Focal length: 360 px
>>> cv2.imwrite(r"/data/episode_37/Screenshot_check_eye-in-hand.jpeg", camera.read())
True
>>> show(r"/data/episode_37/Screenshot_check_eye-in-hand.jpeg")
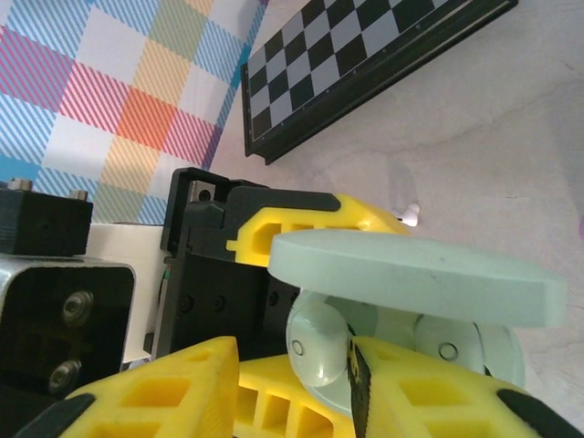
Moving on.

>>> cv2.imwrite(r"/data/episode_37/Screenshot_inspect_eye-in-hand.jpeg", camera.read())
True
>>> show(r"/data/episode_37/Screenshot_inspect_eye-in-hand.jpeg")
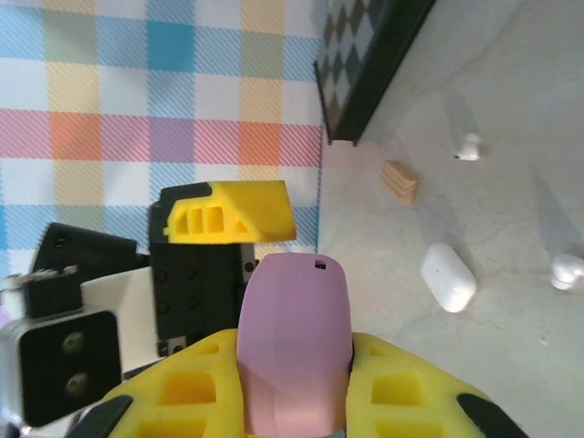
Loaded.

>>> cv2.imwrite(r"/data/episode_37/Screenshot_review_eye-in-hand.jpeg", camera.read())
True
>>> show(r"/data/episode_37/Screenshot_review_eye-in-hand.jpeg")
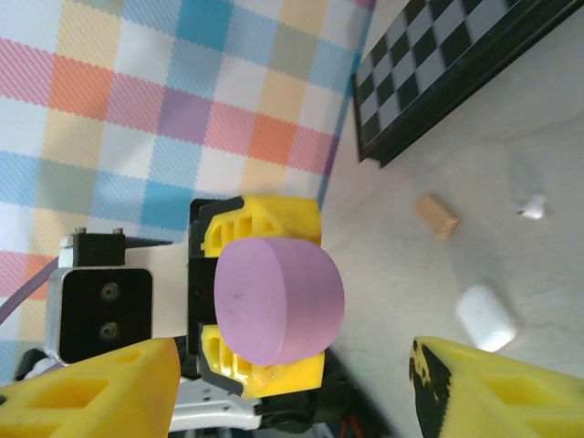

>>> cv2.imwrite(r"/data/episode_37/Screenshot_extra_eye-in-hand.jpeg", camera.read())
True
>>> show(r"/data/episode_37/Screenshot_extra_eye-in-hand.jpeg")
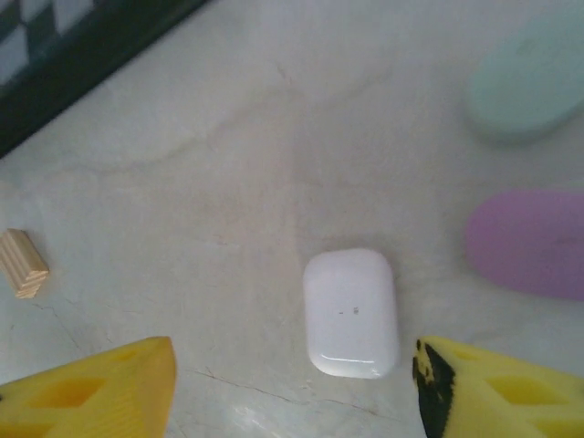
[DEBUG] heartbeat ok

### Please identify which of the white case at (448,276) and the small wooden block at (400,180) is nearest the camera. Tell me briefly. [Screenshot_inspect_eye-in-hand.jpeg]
Pretty sure it's the white case.

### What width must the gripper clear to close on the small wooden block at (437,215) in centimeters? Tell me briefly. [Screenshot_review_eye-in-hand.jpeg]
The small wooden block at (437,215): about 3.5cm.

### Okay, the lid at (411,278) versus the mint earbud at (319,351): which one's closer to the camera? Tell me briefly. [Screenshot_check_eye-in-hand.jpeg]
The lid sits closer.

